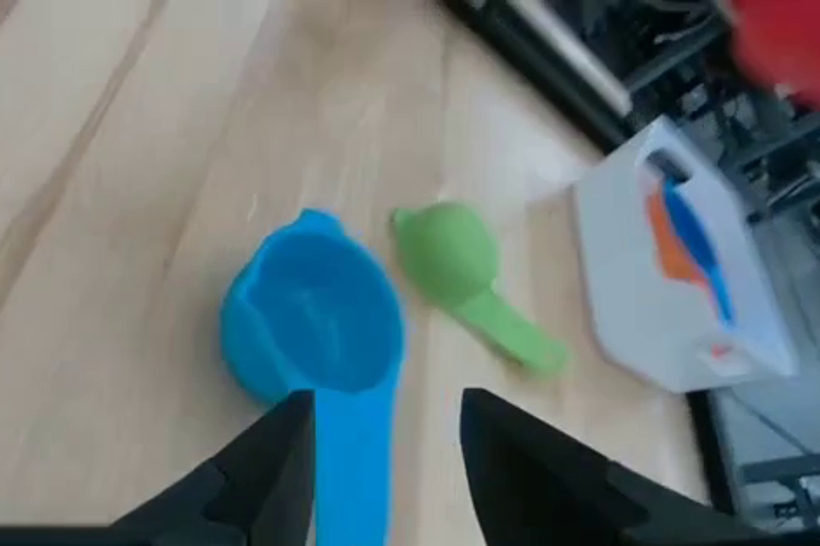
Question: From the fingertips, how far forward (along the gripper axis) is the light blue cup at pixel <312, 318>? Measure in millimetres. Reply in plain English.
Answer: Along where the gripper points, the separation between its tips and the light blue cup at pixel <312, 318> is 133 millimetres.

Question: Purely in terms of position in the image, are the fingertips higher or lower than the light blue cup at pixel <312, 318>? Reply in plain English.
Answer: In the image, the fingertips appear lower than the light blue cup at pixel <312, 318>.

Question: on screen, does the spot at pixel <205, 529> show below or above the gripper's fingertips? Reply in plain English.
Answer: In the image, the spot at pixel <205, 529> is below the gripper's fingertips.

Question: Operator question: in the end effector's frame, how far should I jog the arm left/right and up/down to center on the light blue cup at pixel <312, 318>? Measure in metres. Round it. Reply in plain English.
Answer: The in-plane displacement from the gripper axis to the light blue cup at pixel <312, 318> amounts to 0.02 metres left and 0.03 metres down.

